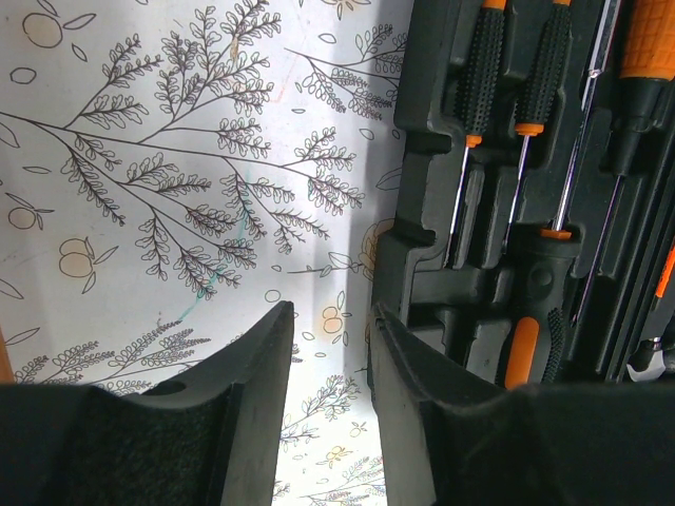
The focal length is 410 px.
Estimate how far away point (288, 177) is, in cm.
15.5
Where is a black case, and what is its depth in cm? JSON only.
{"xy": [454, 305], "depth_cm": 19.1}
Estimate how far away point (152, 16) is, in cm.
12.3
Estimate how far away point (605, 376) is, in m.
0.225
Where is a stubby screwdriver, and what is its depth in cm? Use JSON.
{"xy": [535, 100], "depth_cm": 15.6}
